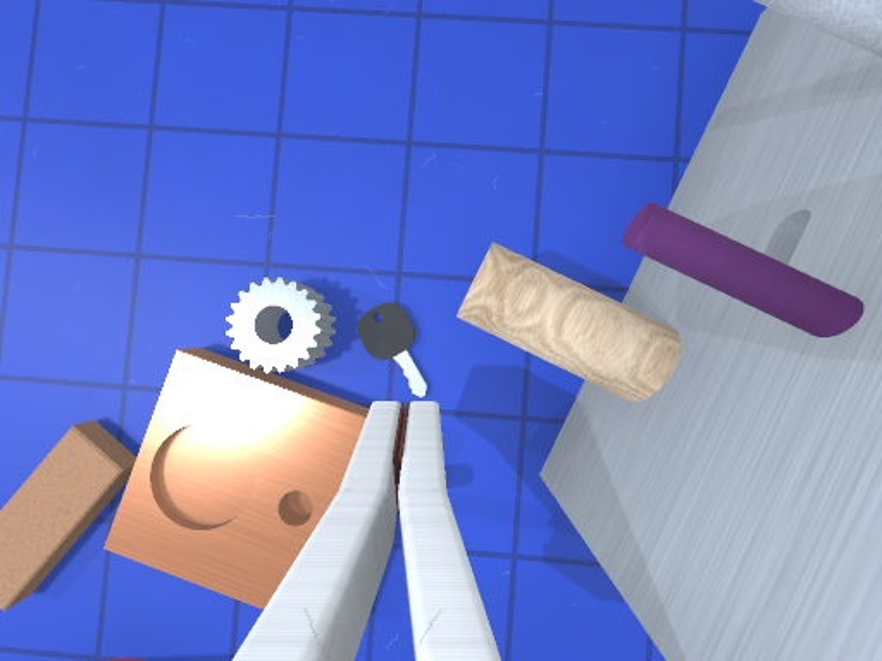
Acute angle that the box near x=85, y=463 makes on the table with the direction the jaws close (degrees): 51
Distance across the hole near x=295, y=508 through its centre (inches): 0.5
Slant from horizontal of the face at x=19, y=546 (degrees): 0
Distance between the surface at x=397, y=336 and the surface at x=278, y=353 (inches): 1.8
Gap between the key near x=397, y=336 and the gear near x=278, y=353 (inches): 0.4
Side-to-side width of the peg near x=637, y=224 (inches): 0.3
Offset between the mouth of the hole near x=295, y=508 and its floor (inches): 0.3
